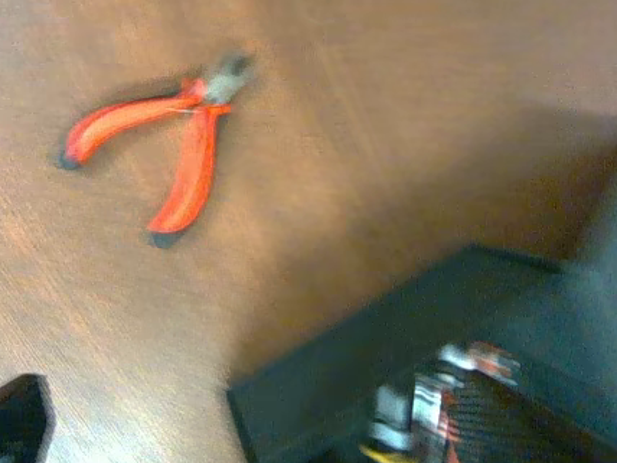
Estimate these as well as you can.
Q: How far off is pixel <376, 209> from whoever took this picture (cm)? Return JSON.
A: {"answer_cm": 29.0}
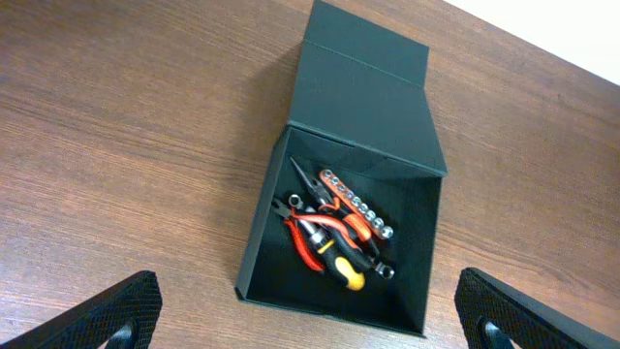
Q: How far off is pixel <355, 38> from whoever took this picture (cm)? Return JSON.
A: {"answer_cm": 48.1}
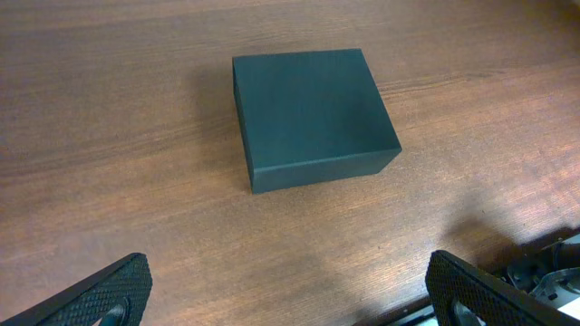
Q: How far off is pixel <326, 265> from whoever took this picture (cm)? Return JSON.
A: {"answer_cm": 39.9}
